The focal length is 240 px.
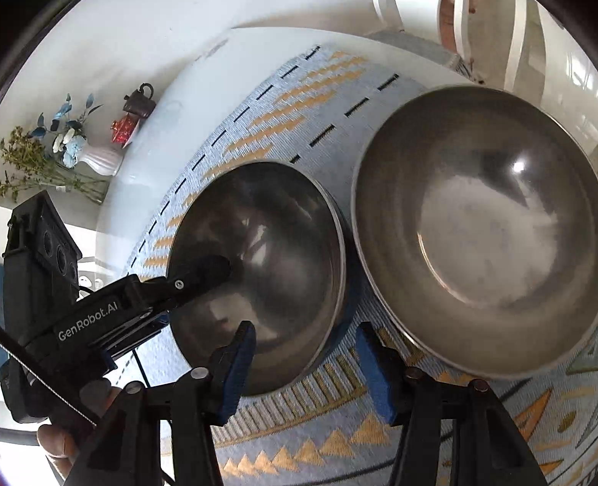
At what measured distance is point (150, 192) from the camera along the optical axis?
356 mm

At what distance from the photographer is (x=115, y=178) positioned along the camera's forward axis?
0.581 m

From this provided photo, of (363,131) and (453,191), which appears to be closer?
(453,191)

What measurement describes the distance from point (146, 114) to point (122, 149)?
14.7 centimetres

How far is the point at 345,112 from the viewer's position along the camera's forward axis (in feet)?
0.613

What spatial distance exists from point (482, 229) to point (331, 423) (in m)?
0.170

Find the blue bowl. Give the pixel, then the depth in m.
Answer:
(262,245), 0.166 m

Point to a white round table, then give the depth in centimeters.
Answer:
(148, 157), 41.9 centimeters

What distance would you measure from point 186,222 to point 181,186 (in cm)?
16.9

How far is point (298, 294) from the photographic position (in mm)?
151

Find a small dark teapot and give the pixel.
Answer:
(140,99)

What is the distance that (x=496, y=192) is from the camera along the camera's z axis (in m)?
0.114

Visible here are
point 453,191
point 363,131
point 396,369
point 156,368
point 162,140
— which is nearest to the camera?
point 396,369

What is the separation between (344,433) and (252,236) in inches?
6.31

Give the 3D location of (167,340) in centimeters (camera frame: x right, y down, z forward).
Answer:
(-16.6, 11.7, 24.2)

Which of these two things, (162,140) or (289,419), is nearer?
(289,419)

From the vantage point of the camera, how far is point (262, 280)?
164 mm

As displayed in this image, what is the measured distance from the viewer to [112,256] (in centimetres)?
41.9

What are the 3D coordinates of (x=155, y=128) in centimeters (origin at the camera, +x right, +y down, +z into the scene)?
(-35.8, -29.9, 46.2)

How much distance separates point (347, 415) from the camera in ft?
0.424
